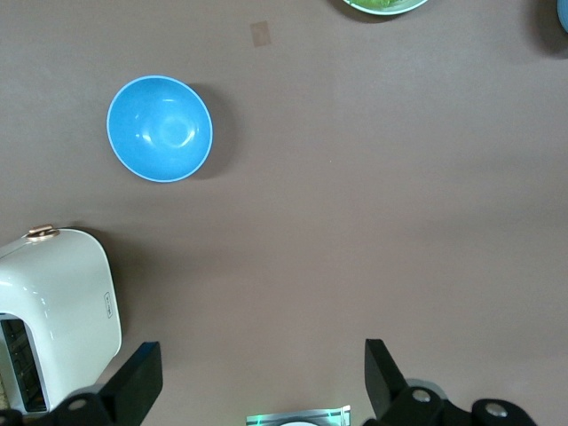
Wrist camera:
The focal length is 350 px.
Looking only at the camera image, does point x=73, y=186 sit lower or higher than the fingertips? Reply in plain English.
In the camera image, point x=73, y=186 appears higher than the fingertips.
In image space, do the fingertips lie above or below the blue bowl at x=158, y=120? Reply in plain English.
The fingertips appear below the blue bowl at x=158, y=120 in the image.
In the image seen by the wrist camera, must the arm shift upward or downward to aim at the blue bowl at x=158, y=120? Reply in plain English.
Pointing the TCP at the blue bowl at x=158, y=120 means moving it in the image up.
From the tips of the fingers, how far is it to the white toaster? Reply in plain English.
The white toaster lies roughly 37.3 centimeters from the fingertips.
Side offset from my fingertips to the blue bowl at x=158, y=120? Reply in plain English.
To line the gripper up with the blue bowl at x=158, y=120, it needs to move 16.9 centimeters left.
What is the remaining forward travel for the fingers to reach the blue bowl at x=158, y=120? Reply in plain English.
The approach depth from the fingertips to the blue bowl at x=158, y=120 is about 32.9 centimeters.
